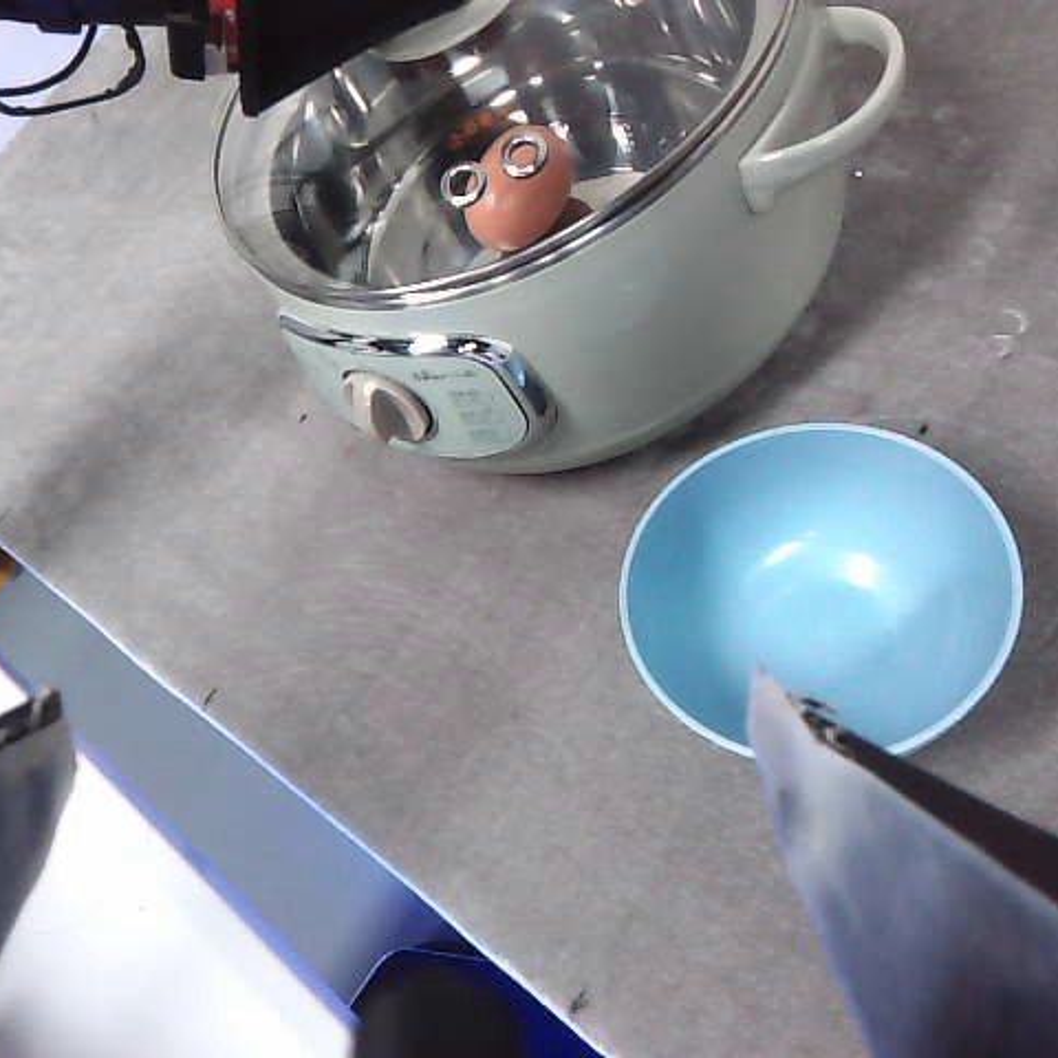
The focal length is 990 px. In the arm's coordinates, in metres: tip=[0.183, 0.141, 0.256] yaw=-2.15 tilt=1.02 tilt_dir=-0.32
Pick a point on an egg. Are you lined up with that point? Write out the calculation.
Egg: at (519, 192)
Going straight down, the gripper lands at: (704, 1007)
Offset right in the image: about -0.019 m
Offset up in the image: about 0.301 m
Image right, in the arm's axes = (cos(yaw), sin(yaw)) = (cos(-2.15), sin(-2.15)) = (-0.547, -0.837)
Image up, in the arm's axes = (-sin(yaw), cos(yaw)) = (0.837, -0.547)
Move = offset right * image right + offset up * image up = -0.019 * (-0.547, -0.837) + 0.301 * (0.837, -0.547) = (0.262, -0.149) m
New position = tip + move = (0.183, 0.141) + (0.262, -0.149) = (0.445, -0.008) m
Distance to move = sqrt(0.262^2 + (-0.149)^2) = 0.301 m
Lined up (within 0.02 m)? 0.301 >= 0.02, so no
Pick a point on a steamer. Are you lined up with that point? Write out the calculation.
Steamer: at (580, 331)
Going straight down, the gripper lands at: (704, 1007)
Offset right in the image: about 0.004 m
Offset up in the image: about 0.199 m
Image right, in the arm's axes = (cos(yaw), sin(yaw)) = (cos(-2.15), sin(-2.15)) = (-0.547, -0.837)
Image up, in the arm's axes = (-sin(yaw), cos(yaw)) = (0.837, -0.547)
Move = offset right * image right + offset up * image up = 0.004 * (-0.547, -0.837) + 0.199 * (0.837, -0.547) = (0.164, -0.112) m
New position = tip + move = (0.183, 0.141) + (0.164, -0.112) = (0.347, 0.029) m
Distance to move = sqrt(0.164^2 + (-0.112)^2) = 0.199 m
Lined up (within 0.02 m)? 0.199 >= 0.02, so no
